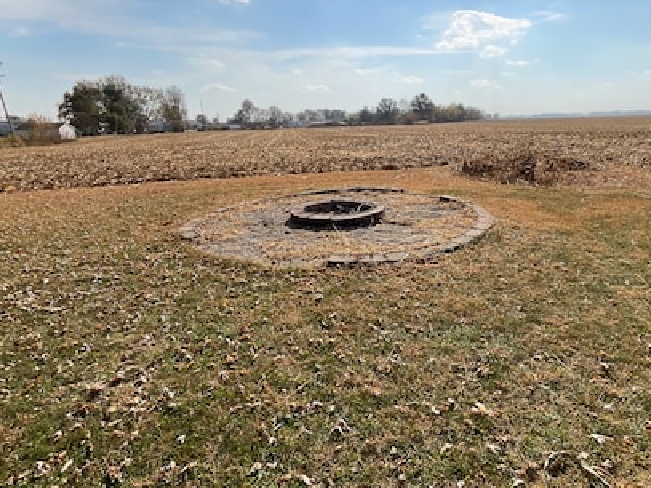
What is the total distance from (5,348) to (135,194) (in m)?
10.1

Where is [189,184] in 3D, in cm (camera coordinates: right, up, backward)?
(-495, 225, -1630)

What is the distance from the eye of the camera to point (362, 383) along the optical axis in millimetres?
3837

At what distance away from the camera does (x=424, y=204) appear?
996 cm

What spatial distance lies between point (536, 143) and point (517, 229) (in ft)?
85.9

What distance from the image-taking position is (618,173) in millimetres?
13886

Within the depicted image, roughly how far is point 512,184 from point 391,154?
11801mm

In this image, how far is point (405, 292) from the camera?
18.0ft

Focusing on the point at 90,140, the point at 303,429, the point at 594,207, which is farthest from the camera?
the point at 90,140

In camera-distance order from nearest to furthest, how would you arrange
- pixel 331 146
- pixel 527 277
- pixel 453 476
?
pixel 453 476 < pixel 527 277 < pixel 331 146

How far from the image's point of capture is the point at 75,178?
1894cm

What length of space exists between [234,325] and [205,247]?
10.3ft

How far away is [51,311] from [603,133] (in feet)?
143

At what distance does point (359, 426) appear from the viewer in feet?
11.0

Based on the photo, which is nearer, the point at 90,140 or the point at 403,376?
the point at 403,376

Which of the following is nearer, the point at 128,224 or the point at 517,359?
the point at 517,359

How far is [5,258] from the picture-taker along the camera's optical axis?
8049 millimetres

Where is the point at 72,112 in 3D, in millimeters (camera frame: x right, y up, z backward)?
(-45786, 24365, -81884)

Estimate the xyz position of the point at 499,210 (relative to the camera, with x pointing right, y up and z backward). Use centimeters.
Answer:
(398, 77, -926)

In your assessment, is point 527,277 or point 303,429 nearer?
point 303,429

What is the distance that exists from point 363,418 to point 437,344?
50.4 inches

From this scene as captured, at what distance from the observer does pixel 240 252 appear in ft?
24.5

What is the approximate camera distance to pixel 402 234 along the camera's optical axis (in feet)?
25.5
